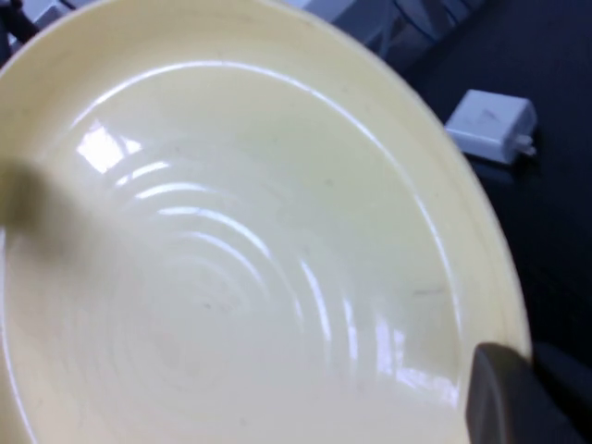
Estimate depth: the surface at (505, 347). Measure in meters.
0.110 m

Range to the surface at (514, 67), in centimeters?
49.9 cm

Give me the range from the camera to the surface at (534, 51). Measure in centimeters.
49.6 cm

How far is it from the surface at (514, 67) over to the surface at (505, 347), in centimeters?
45.1 cm

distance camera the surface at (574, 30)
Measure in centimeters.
48.6 cm

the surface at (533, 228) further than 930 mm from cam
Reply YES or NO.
NO

